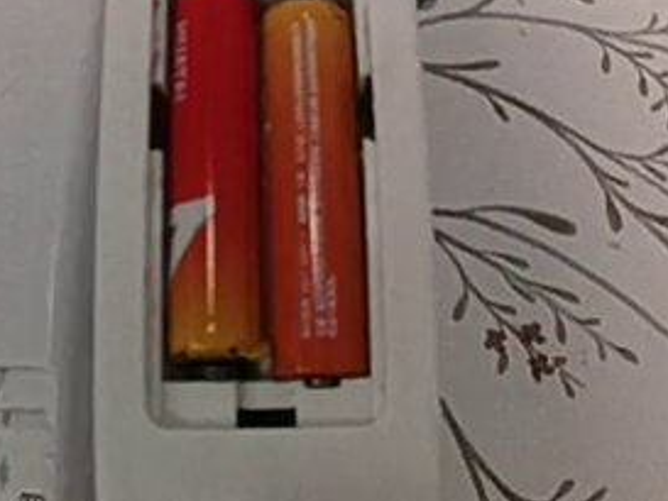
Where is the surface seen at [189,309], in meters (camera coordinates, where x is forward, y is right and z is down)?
(0.083, -0.015, 0.006)

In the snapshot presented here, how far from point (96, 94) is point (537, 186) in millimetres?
77

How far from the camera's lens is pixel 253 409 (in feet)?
0.268

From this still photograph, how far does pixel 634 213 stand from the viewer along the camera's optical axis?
13.9 cm

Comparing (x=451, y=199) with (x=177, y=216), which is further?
(x=451, y=199)

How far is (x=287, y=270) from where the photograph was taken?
85 mm

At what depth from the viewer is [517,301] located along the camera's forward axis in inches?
5.38

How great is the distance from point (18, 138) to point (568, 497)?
0.355 ft

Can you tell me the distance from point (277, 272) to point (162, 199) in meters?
0.015

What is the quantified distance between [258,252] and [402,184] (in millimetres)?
17

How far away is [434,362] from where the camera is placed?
82 mm

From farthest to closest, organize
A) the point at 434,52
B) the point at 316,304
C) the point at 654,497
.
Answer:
the point at 434,52
the point at 654,497
the point at 316,304

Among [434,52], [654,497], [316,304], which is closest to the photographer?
[316,304]

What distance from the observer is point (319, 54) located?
0.295 feet

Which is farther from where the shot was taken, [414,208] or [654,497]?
[654,497]

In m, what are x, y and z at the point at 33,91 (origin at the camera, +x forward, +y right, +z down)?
(0.135, -0.051, -0.028)

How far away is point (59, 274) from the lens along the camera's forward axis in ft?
0.414

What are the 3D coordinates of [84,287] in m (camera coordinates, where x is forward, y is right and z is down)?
(0.129, -0.040, 0.005)

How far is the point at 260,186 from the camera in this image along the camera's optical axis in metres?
0.089

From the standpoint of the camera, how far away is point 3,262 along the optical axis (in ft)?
0.416

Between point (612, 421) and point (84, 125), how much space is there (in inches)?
3.94

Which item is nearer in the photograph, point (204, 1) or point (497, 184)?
point (204, 1)

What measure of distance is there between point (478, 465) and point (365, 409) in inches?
2.17
